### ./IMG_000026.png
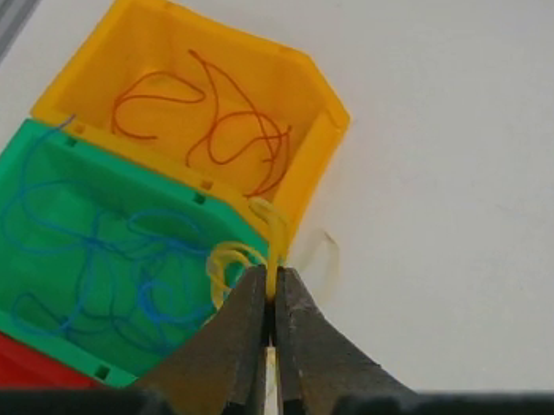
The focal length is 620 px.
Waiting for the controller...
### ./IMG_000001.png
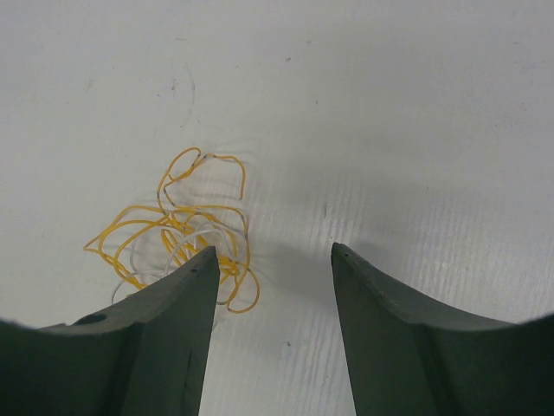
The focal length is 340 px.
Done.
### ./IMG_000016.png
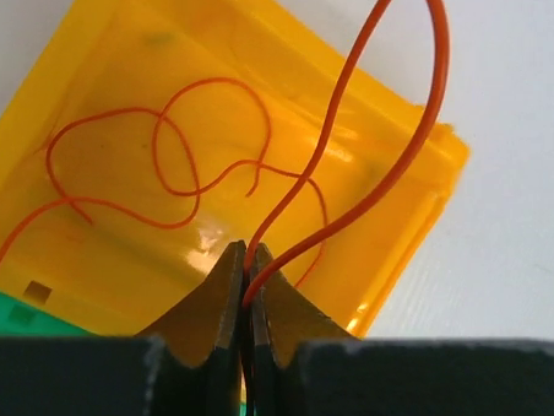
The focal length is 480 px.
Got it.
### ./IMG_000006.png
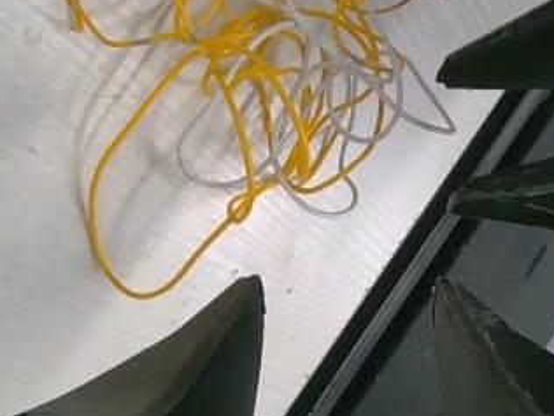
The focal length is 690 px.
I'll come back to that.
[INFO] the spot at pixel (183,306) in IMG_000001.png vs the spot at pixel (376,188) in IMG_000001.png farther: The spot at pixel (376,188) in IMG_000001.png
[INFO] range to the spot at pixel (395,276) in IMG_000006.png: 31 centimeters
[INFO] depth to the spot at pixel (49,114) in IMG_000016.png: 14 centimeters
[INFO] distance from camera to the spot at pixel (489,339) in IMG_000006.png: 10 centimeters
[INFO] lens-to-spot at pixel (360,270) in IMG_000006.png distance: 29 centimeters
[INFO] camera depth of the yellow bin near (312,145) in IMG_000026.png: 42 centimeters
